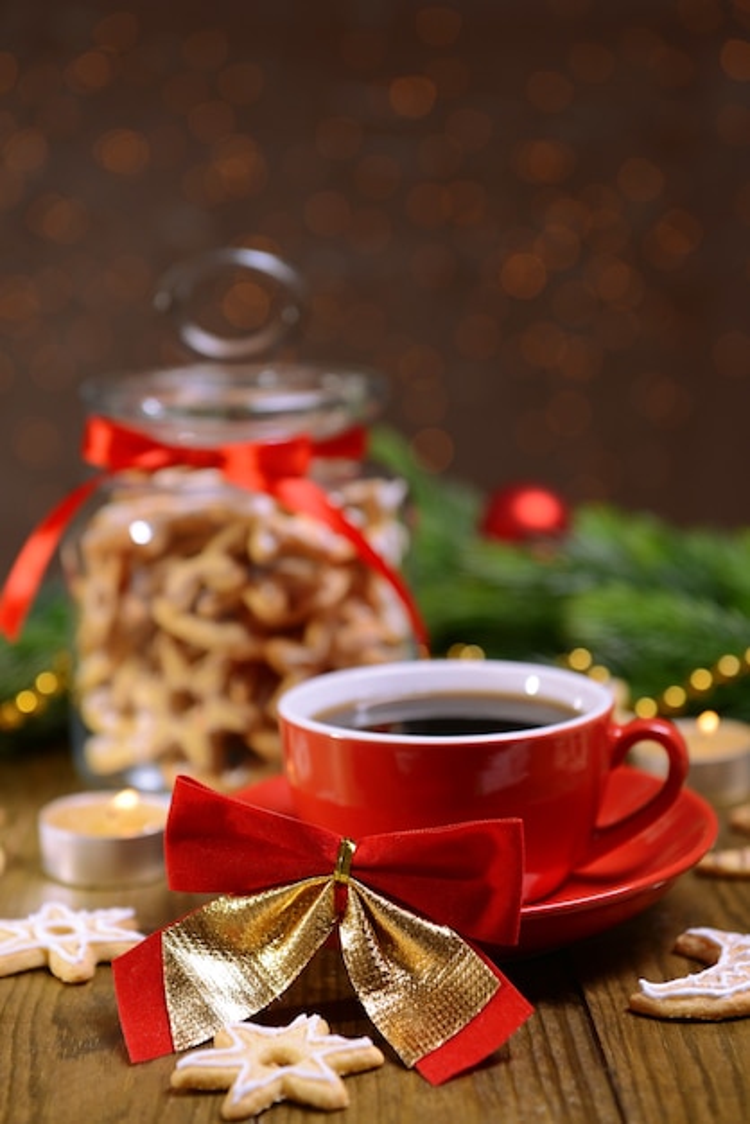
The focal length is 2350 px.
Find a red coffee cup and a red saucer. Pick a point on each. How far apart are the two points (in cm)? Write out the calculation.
Red coffee cup: pixel (469, 756), depth ≈ 65.9 cm
Red saucer: pixel (600, 878), depth ≈ 69.4 cm
Difference in the image plane ≈ 5.6 cm
Depth difference = 69.4 − 65.9 = 3.5 cm
Total distance = √(difference in the image plane² + depth difference²) = √(5.6² + 3.5²) = 6.6 cm
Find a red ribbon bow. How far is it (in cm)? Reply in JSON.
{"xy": [296, 860], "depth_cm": 66.5}
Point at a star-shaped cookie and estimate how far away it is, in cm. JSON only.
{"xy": [277, 1065], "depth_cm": 61.6}
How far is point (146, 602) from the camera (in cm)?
84.8
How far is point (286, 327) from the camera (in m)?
0.92
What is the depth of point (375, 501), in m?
0.89
